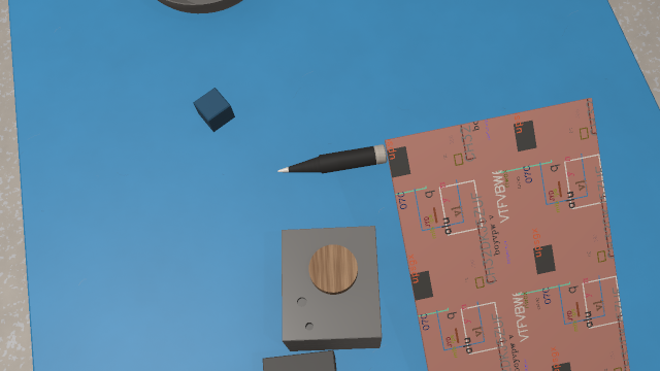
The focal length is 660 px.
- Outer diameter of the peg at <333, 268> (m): 0.034 metres
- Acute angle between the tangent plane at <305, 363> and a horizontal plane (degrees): 0°
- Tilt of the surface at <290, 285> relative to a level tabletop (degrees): 0°
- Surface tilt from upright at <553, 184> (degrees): 60°
